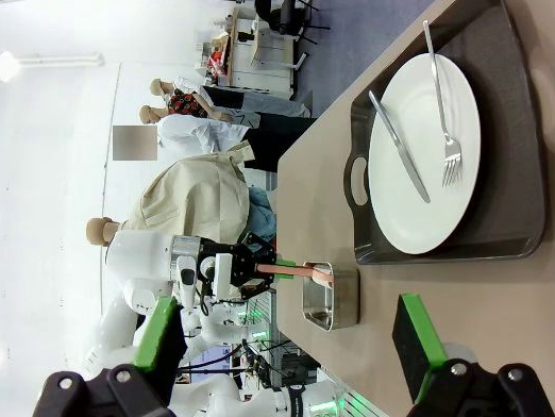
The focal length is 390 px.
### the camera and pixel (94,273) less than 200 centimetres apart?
No

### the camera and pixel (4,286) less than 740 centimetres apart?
Yes

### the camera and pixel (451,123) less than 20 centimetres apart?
No

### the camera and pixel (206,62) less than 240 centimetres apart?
No

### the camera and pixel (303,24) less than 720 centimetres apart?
Yes

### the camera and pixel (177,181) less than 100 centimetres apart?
No

